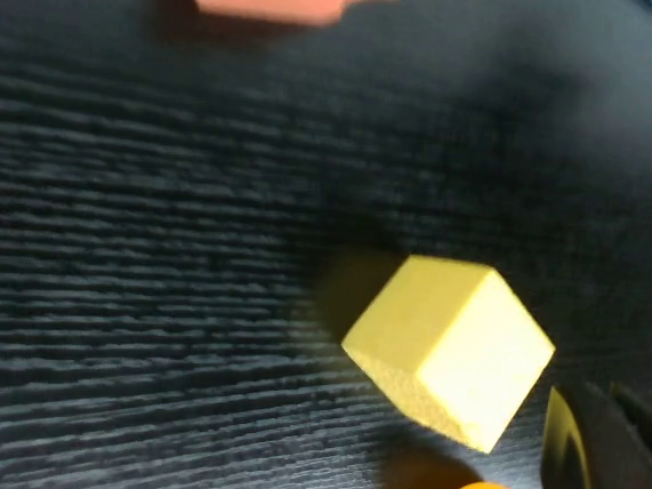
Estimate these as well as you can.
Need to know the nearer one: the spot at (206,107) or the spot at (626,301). the spot at (206,107)
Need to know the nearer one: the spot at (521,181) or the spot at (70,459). the spot at (70,459)
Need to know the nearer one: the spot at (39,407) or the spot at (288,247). the spot at (39,407)
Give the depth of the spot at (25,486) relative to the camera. ~16.1 centimeters
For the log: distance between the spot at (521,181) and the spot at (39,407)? ~16.8 centimeters
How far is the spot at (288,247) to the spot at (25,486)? ~8.8 centimeters
